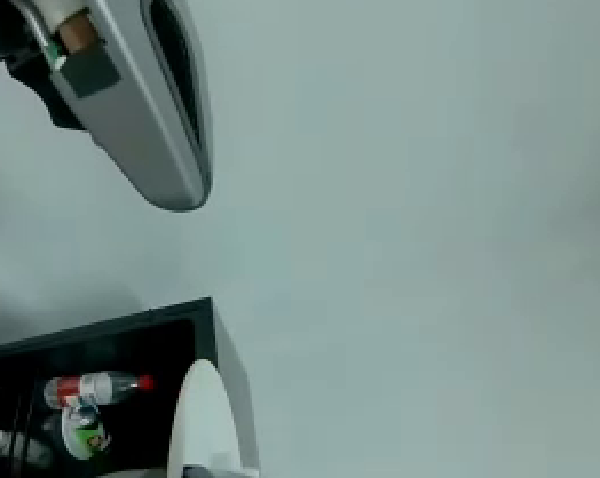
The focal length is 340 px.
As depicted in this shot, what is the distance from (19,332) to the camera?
0.820 metres

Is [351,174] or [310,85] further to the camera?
[351,174]

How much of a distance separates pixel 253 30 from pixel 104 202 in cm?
45.1

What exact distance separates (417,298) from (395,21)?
0.677 meters

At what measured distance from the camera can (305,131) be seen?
0.714 meters

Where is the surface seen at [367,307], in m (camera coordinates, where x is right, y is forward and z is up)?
(0.191, 0.981, -0.185)

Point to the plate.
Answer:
[200, 419]

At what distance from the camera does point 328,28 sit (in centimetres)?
61.0

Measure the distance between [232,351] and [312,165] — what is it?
0.419 m

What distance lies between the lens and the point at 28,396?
0.510 metres

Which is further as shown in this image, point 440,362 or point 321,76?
point 440,362

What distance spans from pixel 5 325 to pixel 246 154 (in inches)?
35.50

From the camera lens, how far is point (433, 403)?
787 millimetres

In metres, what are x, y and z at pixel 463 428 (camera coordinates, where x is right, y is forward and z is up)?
(0.403, 0.740, -0.411)

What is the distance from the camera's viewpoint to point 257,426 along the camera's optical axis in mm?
755

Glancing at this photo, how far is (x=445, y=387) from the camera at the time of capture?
0.813 meters

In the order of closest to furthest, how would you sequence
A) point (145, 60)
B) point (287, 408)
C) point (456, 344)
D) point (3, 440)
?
point (145, 60) < point (3, 440) < point (287, 408) < point (456, 344)

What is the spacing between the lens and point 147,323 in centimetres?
52.2
